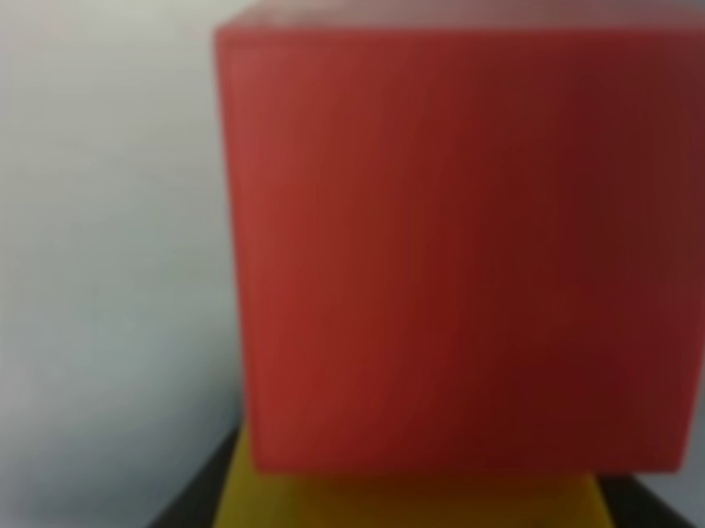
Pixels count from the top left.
Input: I'd like the distance from the camera to pixel 56,17. Report lengths in millimetres.
Output: It's about 99 millimeters away.
Input: I'd like the distance from the camera to pixel 158,101. Report lengths in millimetres.
Output: It's about 103 millimeters away.
Input: I'd like the distance from the camera to pixel 522,313. Report lengths in millimetres.
Output: It's about 73 millimeters away.
Input: I'd like the distance from the camera to pixel 175,196. Report lengths in millimetres.
Output: It's about 107 millimeters away.
Input: I'd like the distance from the camera to pixel 321,207. Report lengths in millimetres.
Output: It's about 69 millimeters away.
Input: I'd like the distance from the camera to pixel 621,97. Report lengths in millimetres.
Output: It's about 64 millimeters away.
